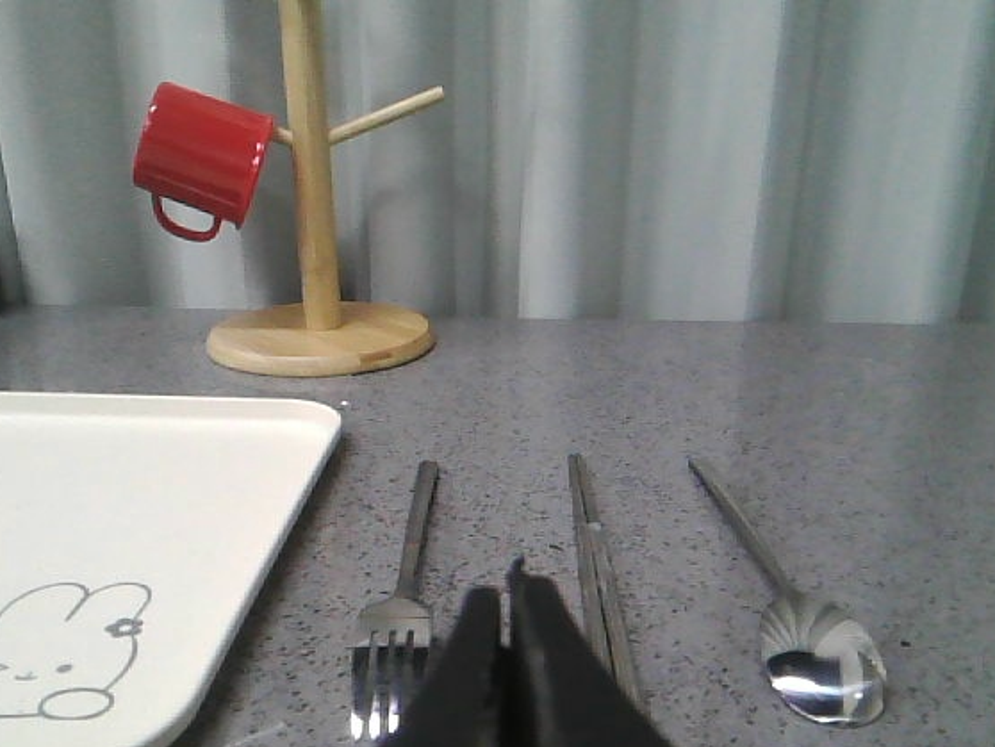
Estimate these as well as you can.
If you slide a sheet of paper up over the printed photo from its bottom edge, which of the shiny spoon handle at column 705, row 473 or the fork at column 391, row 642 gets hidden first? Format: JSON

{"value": "the fork"}

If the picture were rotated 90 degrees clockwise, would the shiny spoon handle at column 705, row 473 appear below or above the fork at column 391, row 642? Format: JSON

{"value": "below"}

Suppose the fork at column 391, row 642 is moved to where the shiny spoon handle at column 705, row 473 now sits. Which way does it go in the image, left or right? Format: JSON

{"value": "right"}

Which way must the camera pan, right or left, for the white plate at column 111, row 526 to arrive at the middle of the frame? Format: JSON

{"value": "left"}

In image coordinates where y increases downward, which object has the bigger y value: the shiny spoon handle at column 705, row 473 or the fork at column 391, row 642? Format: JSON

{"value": "the fork"}

